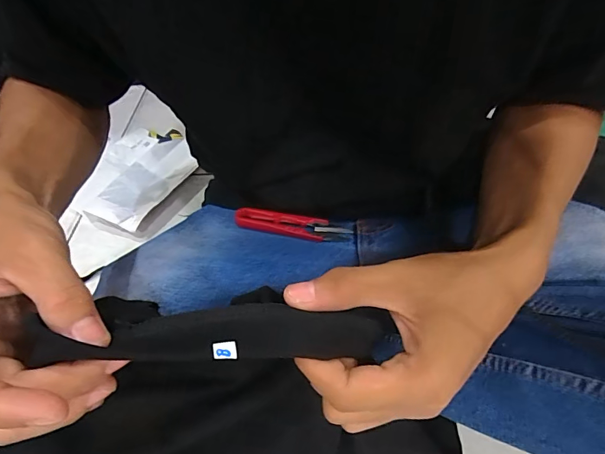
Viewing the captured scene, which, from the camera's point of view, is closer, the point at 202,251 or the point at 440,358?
the point at 440,358

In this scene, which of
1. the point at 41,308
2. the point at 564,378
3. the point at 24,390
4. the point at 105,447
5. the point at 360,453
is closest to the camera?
the point at 24,390

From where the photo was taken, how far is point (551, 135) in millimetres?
297

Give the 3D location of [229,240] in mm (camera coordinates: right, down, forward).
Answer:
(-63, 12, 352)

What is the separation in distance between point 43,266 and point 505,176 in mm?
296

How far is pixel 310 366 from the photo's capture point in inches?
7.89

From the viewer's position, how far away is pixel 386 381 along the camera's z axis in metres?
0.190

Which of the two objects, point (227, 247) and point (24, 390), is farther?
point (227, 247)

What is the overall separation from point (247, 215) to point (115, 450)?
201mm

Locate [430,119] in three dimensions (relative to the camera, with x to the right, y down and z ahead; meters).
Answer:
(0.097, -0.081, 0.304)

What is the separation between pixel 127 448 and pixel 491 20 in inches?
13.25

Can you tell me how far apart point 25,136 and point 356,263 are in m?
0.272

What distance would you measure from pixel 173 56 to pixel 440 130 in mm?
336

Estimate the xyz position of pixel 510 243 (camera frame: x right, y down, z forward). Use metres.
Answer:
(0.119, 0.009, 0.231)

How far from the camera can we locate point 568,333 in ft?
0.873

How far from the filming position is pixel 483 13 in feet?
0.857

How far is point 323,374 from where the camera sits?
19.7 cm

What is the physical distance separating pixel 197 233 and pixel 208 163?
11.1 centimetres

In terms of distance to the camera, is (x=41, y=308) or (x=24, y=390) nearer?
(x=24, y=390)

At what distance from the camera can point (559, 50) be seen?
10.40 inches

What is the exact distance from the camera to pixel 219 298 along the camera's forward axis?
31.0 centimetres

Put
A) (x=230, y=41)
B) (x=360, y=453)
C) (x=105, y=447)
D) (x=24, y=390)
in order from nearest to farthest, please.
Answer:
(x=24, y=390) → (x=105, y=447) → (x=360, y=453) → (x=230, y=41)

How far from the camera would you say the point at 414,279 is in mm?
213
